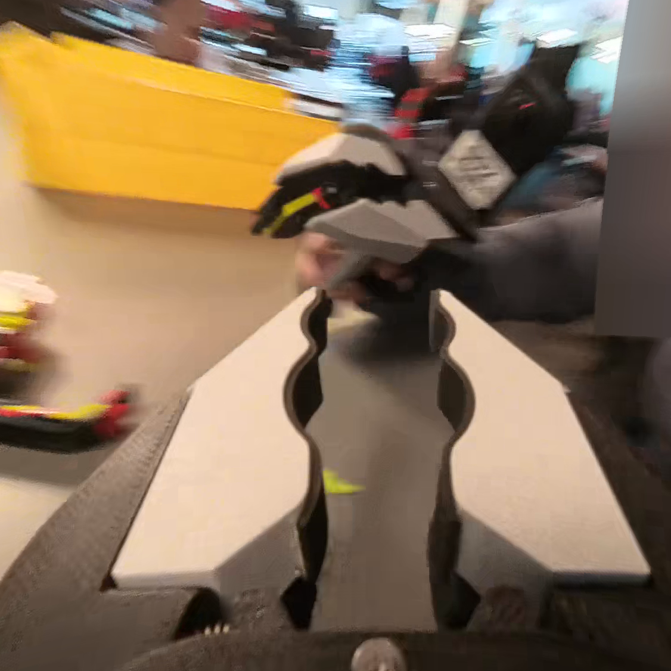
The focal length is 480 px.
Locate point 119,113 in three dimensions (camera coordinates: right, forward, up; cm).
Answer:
(-17.8, 43.3, 18.7)

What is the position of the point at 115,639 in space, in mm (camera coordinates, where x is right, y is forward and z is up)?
(-25, 59, -36)

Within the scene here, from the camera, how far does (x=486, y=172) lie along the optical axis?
11.29 inches

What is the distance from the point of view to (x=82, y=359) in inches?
10.46

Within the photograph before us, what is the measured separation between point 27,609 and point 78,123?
45.6 centimetres

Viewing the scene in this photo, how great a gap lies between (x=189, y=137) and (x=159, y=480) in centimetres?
44.1

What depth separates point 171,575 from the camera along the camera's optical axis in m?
0.07

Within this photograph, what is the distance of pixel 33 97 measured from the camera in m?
0.41

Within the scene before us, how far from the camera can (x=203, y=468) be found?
0.08m

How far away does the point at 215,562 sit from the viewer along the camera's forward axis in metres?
0.07

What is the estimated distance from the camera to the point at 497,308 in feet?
1.24

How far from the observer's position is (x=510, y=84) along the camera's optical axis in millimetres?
257

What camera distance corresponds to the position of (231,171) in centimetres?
48.6

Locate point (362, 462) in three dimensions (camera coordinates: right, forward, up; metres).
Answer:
(0.015, 0.233, -0.062)
